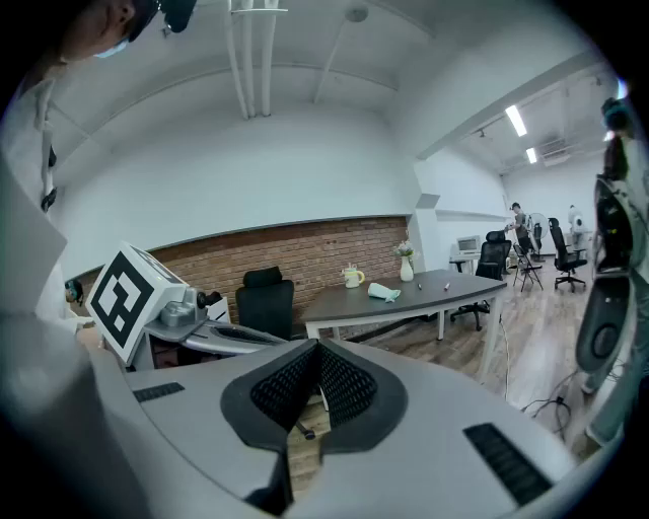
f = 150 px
Looking at the spot at [447, 203] and the spot at [325, 139], the one further back is the spot at [447, 203].
In the real scene, the spot at [220, 317] and the spot at [447, 203] are separated by 3.29 meters, point to point.
Relative to the camera, the spot at [327, 154] sits at a depth of 1.48 meters.
Seen from the camera, of the spot at [381, 292] and the spot at [220, 317] the further one is the spot at [220, 317].
The Euclidean distance from the spot at [327, 154] to the spot at [381, 292] measures 1.54 meters.
In camera coordinates, the spot at [322, 182] has a depth of 1.46 meters.
The estimated depth of the spot at [353, 203] from the camera is 1.55 meters.
